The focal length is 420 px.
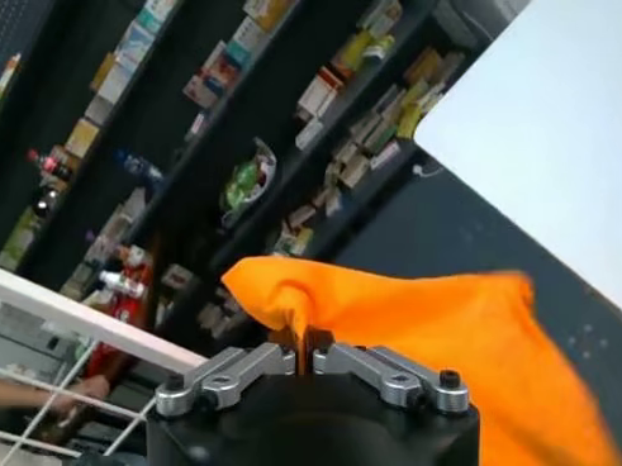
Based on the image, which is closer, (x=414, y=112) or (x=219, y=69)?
(x=219, y=69)

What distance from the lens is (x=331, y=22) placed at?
1652mm

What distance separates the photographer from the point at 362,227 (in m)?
2.02

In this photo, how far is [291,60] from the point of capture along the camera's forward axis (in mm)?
1690

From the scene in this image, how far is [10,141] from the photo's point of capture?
5.131 feet

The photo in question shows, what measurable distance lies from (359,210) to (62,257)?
4.689 ft

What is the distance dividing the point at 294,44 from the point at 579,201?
4.951 feet

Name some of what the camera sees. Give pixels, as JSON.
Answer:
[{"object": "cloth", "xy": [427, 342]}]

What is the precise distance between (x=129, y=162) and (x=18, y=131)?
47.8 cm

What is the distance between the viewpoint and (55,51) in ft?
4.77

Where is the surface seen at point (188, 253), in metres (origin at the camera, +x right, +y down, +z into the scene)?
(-0.572, 0.097, 1.897)

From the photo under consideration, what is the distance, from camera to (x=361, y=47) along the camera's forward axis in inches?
65.14

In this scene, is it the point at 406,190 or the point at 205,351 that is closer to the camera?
the point at 406,190

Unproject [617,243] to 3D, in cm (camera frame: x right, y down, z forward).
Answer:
(23.4, 0.8, 33.5)

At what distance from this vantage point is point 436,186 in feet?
5.85

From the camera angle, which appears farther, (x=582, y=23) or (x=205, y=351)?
(x=205, y=351)

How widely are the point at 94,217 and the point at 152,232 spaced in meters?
0.27

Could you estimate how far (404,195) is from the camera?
1903mm
